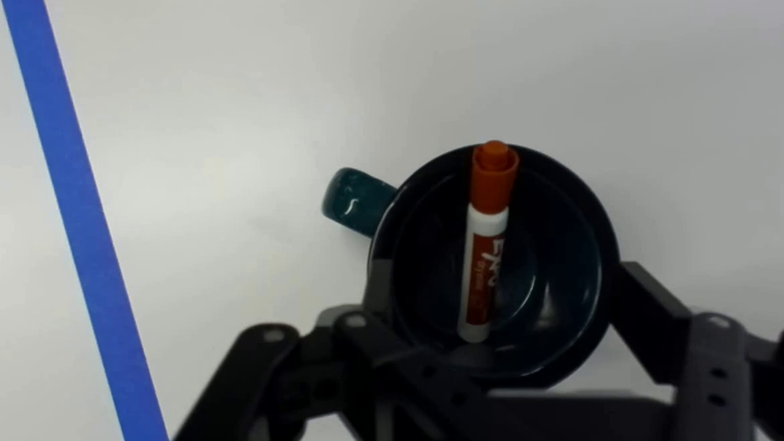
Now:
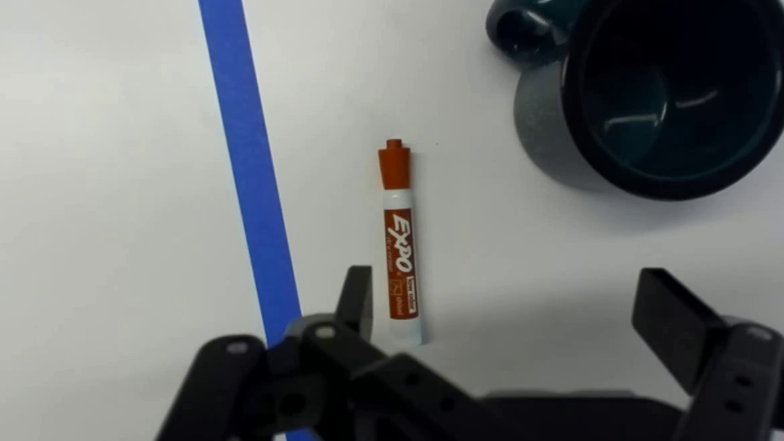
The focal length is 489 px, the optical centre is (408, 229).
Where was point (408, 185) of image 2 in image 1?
hidden
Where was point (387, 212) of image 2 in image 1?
hidden
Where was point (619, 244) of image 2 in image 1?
hidden
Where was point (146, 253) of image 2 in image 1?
out of view
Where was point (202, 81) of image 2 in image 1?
[74, 312]
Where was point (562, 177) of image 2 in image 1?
hidden
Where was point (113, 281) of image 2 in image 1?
out of view
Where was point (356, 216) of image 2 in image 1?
hidden
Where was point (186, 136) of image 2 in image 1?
[62, 369]
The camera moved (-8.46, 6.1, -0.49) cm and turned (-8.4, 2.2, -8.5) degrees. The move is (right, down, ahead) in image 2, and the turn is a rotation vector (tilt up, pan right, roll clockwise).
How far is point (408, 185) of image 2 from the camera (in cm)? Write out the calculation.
In image 1: hidden, so can't triangulate
Depth ≈ 28.0 cm
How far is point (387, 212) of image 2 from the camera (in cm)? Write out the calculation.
In image 1: hidden, so can't triangulate
Depth ≈ 27.8 cm
